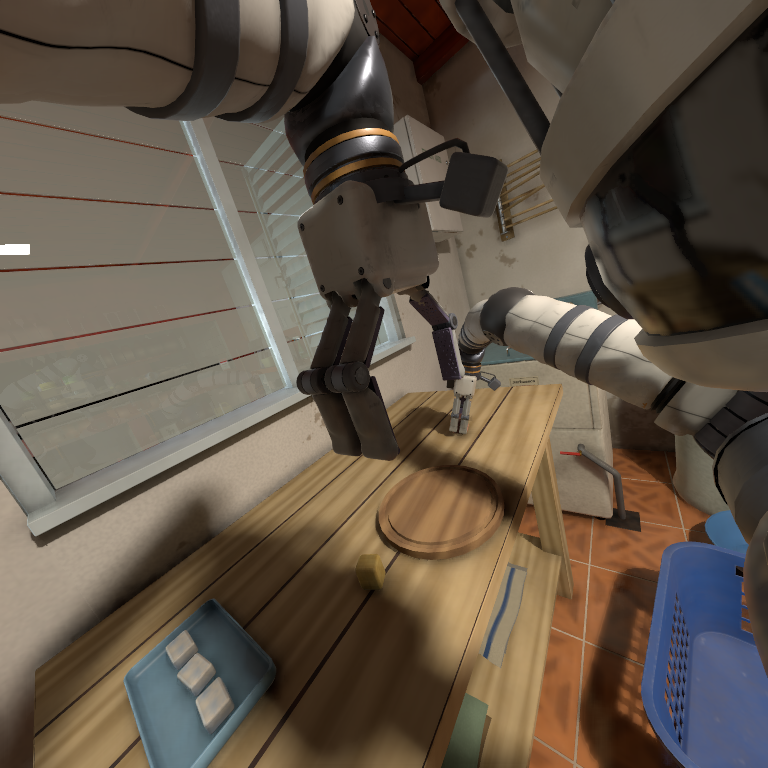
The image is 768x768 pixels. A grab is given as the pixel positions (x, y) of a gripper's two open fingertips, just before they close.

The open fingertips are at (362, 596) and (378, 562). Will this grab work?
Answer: Yes

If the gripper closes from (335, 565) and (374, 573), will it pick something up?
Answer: No

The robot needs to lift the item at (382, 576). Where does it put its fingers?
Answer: [[357, 596], [385, 560]]

